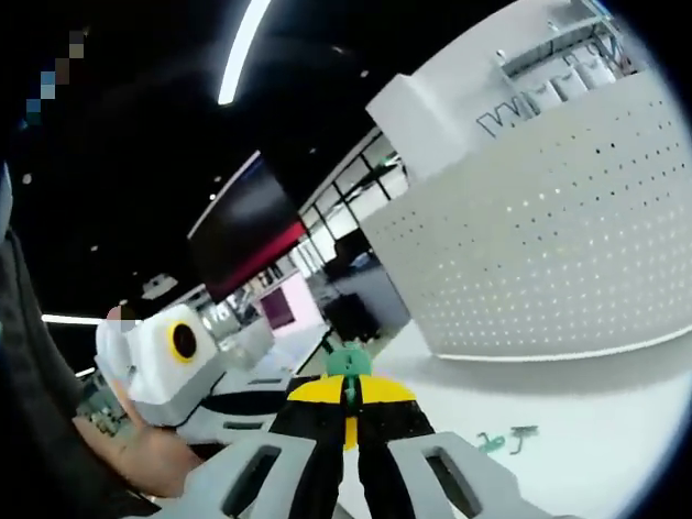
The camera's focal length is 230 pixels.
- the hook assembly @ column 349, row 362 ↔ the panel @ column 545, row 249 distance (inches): 11.5
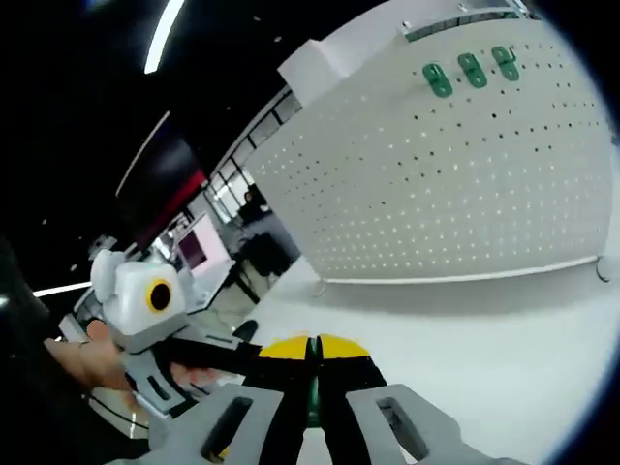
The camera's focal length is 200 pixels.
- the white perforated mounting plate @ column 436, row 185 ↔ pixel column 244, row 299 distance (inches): 113.6
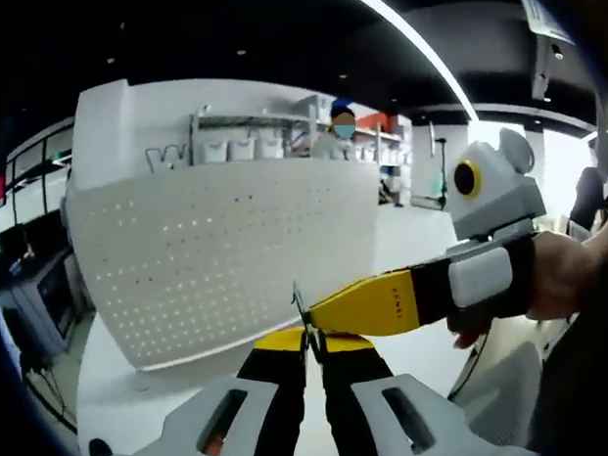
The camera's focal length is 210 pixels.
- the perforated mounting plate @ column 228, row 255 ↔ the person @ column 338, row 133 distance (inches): 64.5
